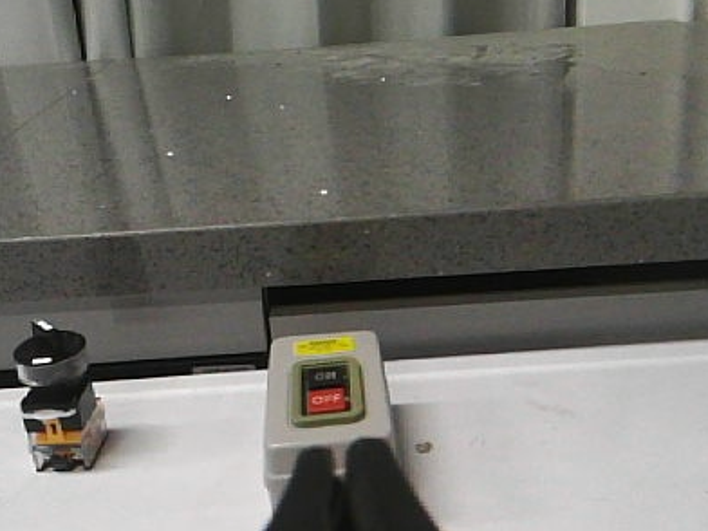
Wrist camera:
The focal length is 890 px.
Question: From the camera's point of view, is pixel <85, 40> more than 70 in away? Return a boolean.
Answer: False

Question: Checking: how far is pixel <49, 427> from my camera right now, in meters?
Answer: About 0.440 m.

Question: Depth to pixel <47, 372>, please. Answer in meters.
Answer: About 0.430 m.

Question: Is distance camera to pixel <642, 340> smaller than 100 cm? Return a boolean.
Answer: True

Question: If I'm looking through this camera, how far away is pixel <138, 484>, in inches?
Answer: About 17.4 in.

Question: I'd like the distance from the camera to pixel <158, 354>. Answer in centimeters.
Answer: About 54.6 cm.

